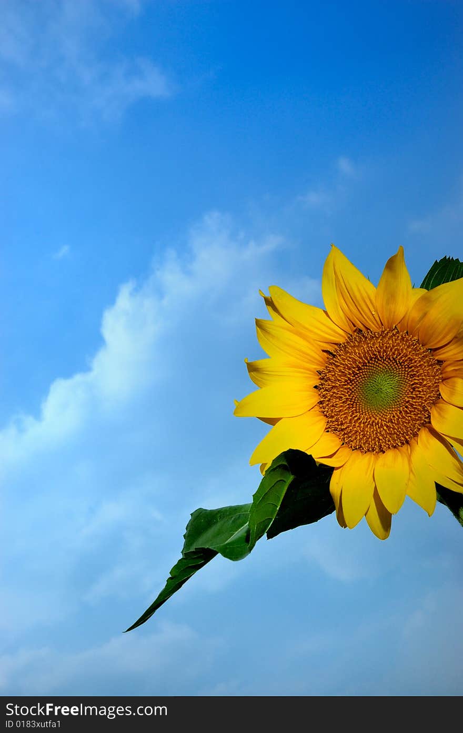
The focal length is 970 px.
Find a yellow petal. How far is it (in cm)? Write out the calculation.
Pixel: (355, 293)
Edges: (333, 245), (373, 330)
Span in pixels = √((373 − 333)² + (330 − 245)²) = 94 px
Physical span ≈ 6.1 cm
Distance = focal length × physical span / span in pixels = 970 × 6.1 / 94 = 62.9 cm
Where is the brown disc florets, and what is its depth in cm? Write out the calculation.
Pixel: (378, 389)
Edges: (338, 436), (418, 341)
Span in pixels = √((418 − 338)² + (436 − 341)²) = 124 px
Physical span ≈ 8.0 cm
Distance = focal length × physical span / span in pixels = 970 × 8.0 / 124 = 62.6 cm
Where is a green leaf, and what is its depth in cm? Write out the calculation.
Pixel: (251, 522)
Edges: (128, 629), (329, 468)
Span in pixels = √((329 − 128)² + (629 − 468)²) = 258 px
Physical span ≈ 16.1 cm
Distance = focal length × physical span / span in pixels = 970 × 16.1 / 258 = 60.5 cm
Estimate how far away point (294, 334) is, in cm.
64.3
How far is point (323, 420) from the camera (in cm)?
63.4
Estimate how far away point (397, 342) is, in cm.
62.9
